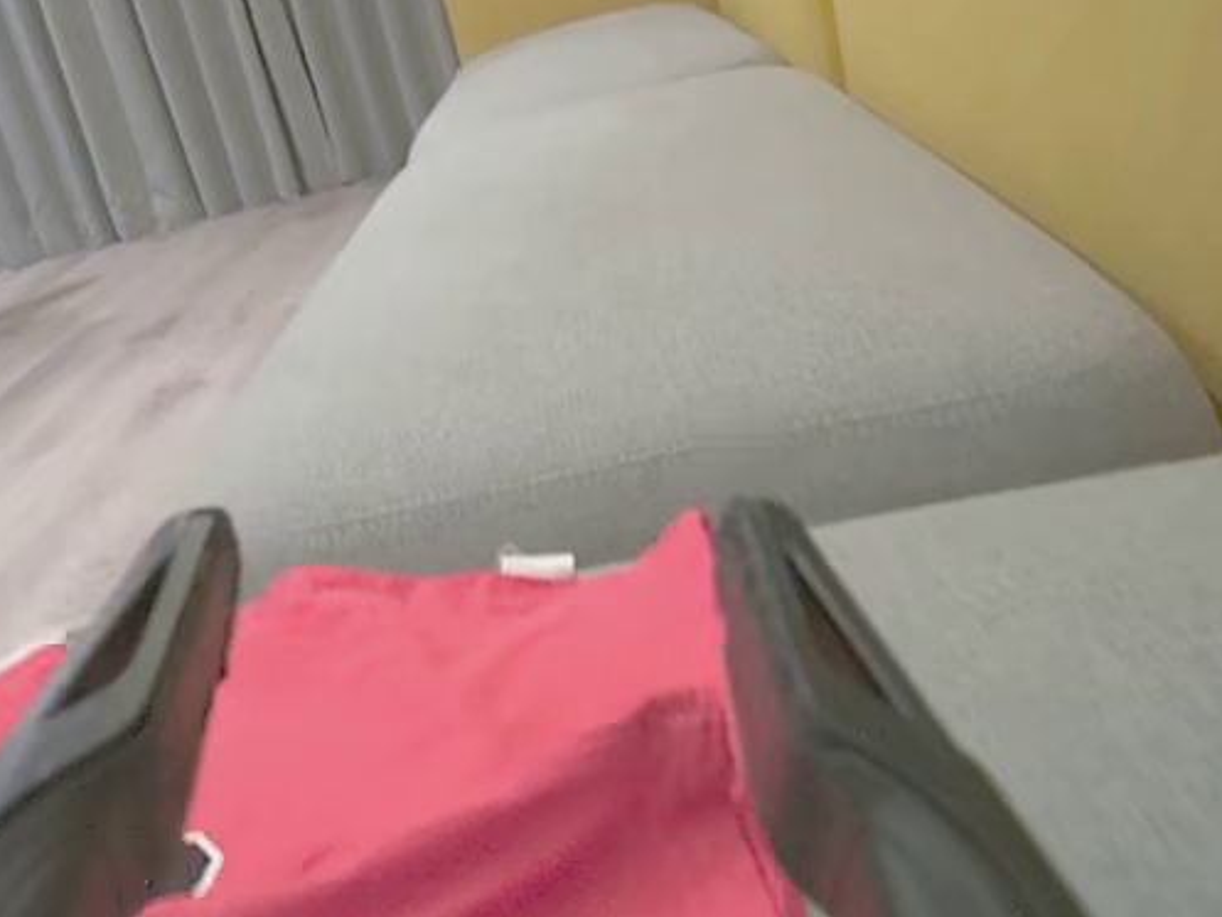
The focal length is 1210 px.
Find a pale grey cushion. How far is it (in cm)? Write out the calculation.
Location: (672, 303)
Edge pixels: (244, 392), (1055, 245)
Span in pixels = √((1055 − 244)² + (392 − 245)²) = 824 px
True span ≈ 49.5 cm
Distance = focal length × true span ÷ span in pixels = 1210 × 49.5 ÷ 824 = 72.7 cm
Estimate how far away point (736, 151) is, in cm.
101.8
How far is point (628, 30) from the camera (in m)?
2.154
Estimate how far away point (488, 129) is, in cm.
151.4
